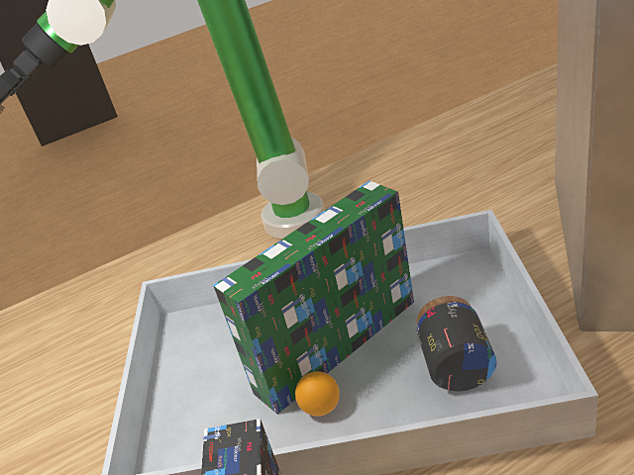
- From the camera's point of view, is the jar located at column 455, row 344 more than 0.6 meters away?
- yes
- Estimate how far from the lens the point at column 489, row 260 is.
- 1.097 meters
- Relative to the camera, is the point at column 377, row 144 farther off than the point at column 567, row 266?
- yes
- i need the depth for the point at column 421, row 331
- 0.907 meters
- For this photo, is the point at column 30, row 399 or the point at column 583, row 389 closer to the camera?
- the point at column 583, row 389
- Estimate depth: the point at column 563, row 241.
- 1.105 meters
